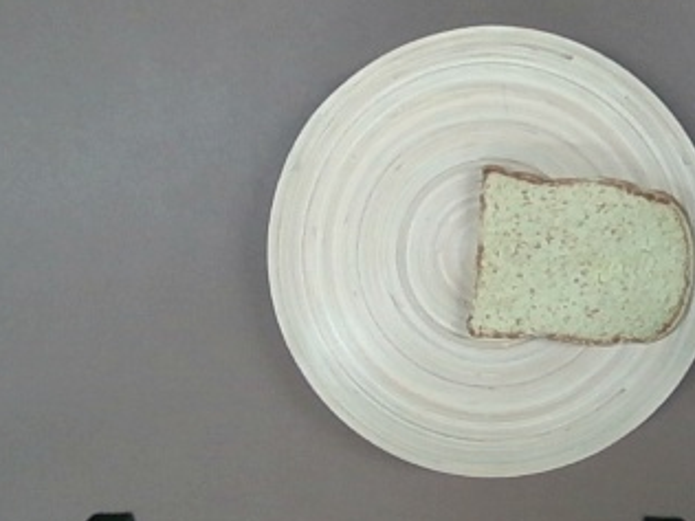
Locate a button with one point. Not in frame
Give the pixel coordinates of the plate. column 394, row 280
